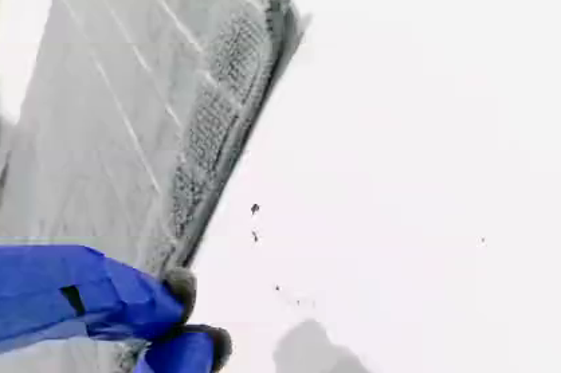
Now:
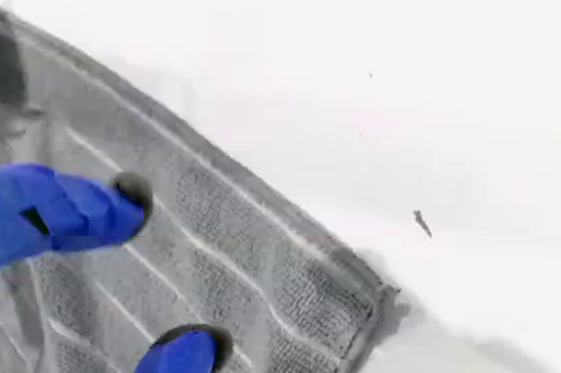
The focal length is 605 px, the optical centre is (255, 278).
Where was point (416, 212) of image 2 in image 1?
out of view
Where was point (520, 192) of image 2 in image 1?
out of view
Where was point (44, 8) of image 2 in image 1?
out of view
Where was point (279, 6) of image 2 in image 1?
out of view
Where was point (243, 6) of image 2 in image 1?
out of view
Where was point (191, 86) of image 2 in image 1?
out of view
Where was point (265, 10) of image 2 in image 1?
out of view
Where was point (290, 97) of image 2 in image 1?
out of view
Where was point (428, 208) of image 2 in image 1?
out of view
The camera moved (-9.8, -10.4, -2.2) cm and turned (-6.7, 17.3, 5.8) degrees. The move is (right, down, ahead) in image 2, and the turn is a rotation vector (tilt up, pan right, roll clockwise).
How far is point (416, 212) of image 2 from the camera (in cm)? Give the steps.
Match in image 1: out of view, so can't triangulate
Depth by eye ~ 18.8 cm
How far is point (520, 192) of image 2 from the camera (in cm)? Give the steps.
Match in image 1: out of view, so can't triangulate
Depth by eye ~ 16.9 cm
